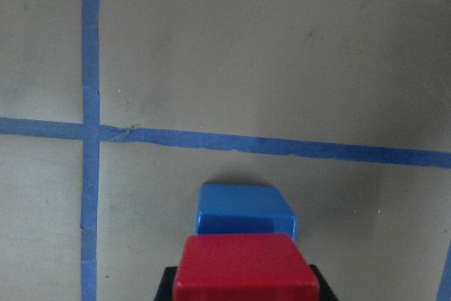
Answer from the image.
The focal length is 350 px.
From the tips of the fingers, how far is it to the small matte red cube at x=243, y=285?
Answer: 3.4 cm
